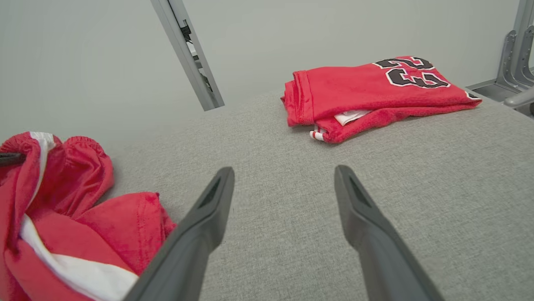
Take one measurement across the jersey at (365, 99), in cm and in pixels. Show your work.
Physical size ≈ 21.6 cm
Opposite edges: (287, 112), (454, 85)
Size in the image = √((454 − 287)² + (112 − 85)²) = 169 px
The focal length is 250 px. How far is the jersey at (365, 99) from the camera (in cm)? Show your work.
Distance from the camera = focal length × physical size / size in the image = 250 × 21.6 / 169 = 32.0 cm
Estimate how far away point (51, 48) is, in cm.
60.9
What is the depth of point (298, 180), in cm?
24.5
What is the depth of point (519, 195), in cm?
18.5
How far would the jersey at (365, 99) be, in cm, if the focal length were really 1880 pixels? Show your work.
Distance from the camera = focal length × physical size / size in the image = 1880 × 21.6 / 169 = 240.3 cm
